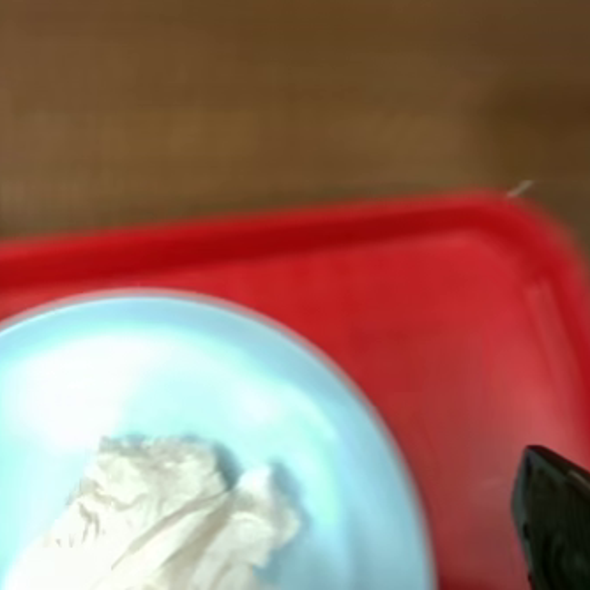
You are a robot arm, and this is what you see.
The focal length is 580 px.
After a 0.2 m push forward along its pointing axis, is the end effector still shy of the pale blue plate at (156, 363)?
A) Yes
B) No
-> B
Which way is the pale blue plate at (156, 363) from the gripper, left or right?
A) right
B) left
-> B
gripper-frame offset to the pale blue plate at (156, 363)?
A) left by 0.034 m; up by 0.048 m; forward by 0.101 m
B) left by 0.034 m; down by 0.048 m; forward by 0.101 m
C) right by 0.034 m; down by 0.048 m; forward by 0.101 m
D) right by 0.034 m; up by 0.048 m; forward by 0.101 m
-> B
